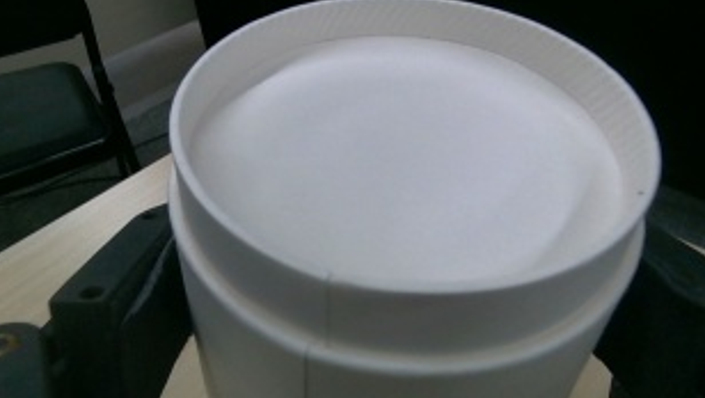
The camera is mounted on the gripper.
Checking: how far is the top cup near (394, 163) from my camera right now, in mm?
79 mm.
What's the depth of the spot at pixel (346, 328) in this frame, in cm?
5.6 cm.
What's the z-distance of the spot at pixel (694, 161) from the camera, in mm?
1184 mm.
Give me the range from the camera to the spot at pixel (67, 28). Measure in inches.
31.4 in.
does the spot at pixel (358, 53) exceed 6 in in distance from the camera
Nope.
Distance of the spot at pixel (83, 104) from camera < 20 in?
Nope.
